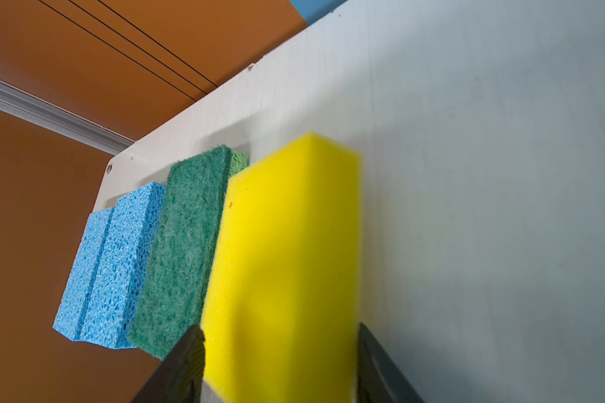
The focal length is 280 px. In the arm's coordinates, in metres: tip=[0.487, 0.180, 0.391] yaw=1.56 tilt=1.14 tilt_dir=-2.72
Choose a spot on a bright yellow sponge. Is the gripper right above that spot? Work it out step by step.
Bright yellow sponge: pixel (281, 318)
Where the gripper would land: (272, 338)
Gap right in the picture ≈ 0.008 m
Gap up in the picture ≈ 0.005 m
Picture right, in the arm's axes = (cos(yaw), sin(yaw)) = (cos(1.56), sin(1.56)) = (0.011, 1.000)
Picture up, in the arm's axes = (-sin(yaw), cos(yaw)) = (-1.000, 0.011)
Move = gap right × picture right + gap up × picture up = 0.008 × (0.011, 1.000) + 0.005 × (-1.000, 0.011) = (-0.005, 0.008) m
New position = tip + move = (0.487, 0.180) + (-0.005, 0.008) = (0.482, 0.188) m
Distance to move = √((-0.005)² + 0.008²) = 0.009 m
Lined up (within 0.02 m)? 0.009 < 0.02, so yes
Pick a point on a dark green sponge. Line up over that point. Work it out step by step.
Dark green sponge: pixel (170, 303)
Where the gripper would land: (272, 338)
Gap right in the picture ≈ -0.087 m
Gap up in the picture ≈ 0.018 m
Picture right, in the arm's axes = (cos(yaw), sin(yaw)) = (cos(1.56), sin(1.56)) = (0.011, 1.000)
Picture up, in the arm's axes = (-sin(yaw), cos(yaw)) = (-1.000, 0.011)
Move = gap right × picture right + gap up × picture up = -0.087 × (0.011, 1.000) + 0.018 × (-1.000, 0.011) = (-0.019, -0.087) m
New position = tip + move = (0.487, 0.180) + (-0.019, -0.087) = (0.468, 0.093) m
Distance to move = √((-0.019)² + (-0.087)²) = 0.089 m
Lined up before moving (within 0.02 m)? 0.089 ≥ 0.02, so no
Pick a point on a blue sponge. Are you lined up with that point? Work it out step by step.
Blue sponge: pixel (137, 210)
Where the gripper would land: (272, 338)
Gap right in the picture ≈ -0.168 m
Gap up in the picture ≈ 0.095 m
Picture right, in the arm's axes = (cos(yaw), sin(yaw)) = (cos(1.56), sin(1.56)) = (0.011, 1.000)
Picture up, in the arm's axes = (-sin(yaw), cos(yaw)) = (-1.000, 0.011)
Move = gap right × picture right + gap up × picture up = -0.168 × (0.011, 1.000) + 0.095 × (-1.000, 0.011) = (-0.097, -0.167) m
New position = tip + move = (0.487, 0.180) + (-0.097, -0.167) = (0.390, 0.013) m
Distance to move = √((-0.097)² + (-0.167)²) = 0.193 m
Lined up (within 0.02 m)? 0.193 ≥ 0.02, so no
